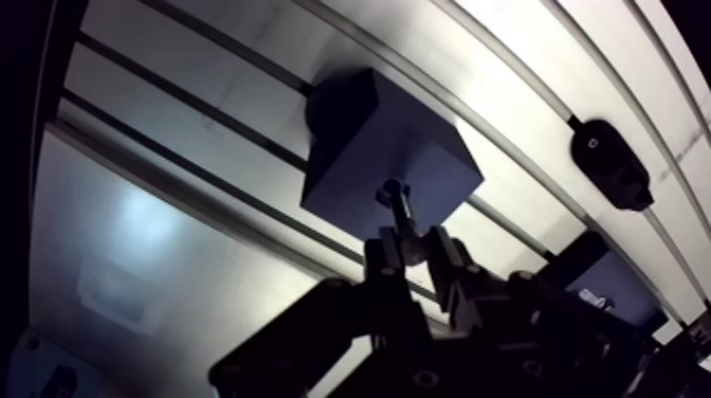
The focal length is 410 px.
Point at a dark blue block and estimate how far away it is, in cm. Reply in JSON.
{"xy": [386, 140], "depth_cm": 20.4}
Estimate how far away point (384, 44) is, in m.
0.248
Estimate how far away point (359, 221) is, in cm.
23.1
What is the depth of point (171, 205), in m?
0.300
